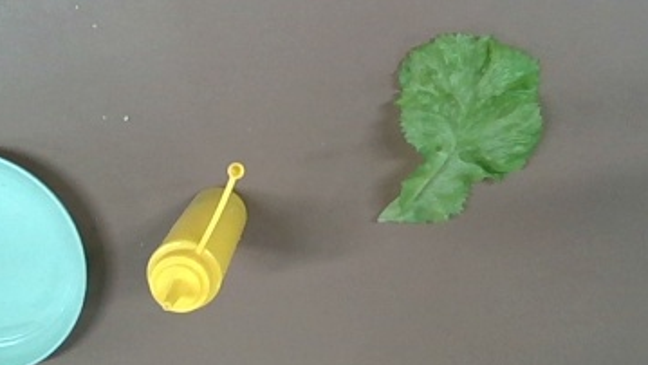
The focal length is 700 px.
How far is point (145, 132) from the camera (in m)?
0.57
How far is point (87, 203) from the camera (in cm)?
58.2
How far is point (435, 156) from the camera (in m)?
0.55
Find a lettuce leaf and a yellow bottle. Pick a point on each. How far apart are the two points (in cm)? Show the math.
Lettuce leaf: pixel (470, 89), depth ≈ 54.6 cm
Yellow bottle: pixel (188, 264), depth ≈ 43.0 cm
Offset in the image plane ≈ 23.1 cm
Depth offset = 54.6 - 43.0 = 11.6 cm
Distance = sqrt(offset in the image plane^2 + depth offset^2) = sqrt(23.1^2 + 11.6^2) = 25.8 cm
